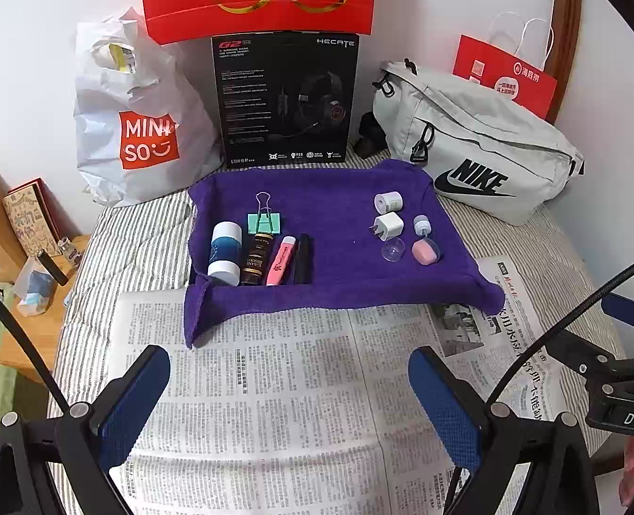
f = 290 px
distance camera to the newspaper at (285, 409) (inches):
9.3
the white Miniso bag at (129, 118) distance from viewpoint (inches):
11.5
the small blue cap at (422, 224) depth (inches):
14.7
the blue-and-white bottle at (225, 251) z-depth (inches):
11.9
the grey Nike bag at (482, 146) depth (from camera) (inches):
14.8
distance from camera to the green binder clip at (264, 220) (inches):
14.2
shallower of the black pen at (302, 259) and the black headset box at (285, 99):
black pen
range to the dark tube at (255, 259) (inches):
12.9
